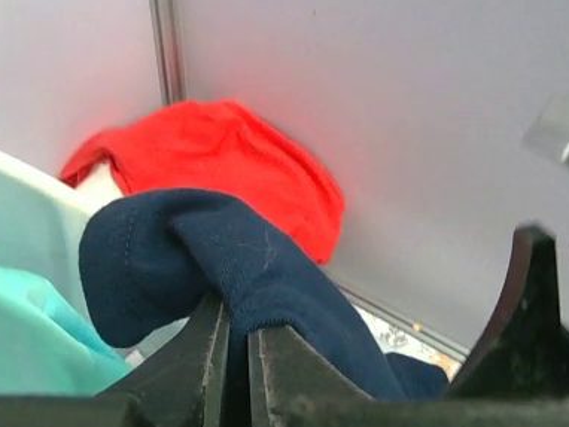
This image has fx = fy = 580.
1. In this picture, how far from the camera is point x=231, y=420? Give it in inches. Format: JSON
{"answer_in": 4}
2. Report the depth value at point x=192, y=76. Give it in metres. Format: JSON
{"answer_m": 0.91}
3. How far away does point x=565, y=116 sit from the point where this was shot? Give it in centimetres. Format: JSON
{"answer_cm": 21}
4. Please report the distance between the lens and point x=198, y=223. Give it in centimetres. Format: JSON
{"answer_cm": 14}
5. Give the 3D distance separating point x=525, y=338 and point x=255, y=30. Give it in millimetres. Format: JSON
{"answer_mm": 629}
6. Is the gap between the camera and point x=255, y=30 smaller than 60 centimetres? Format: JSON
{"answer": false}
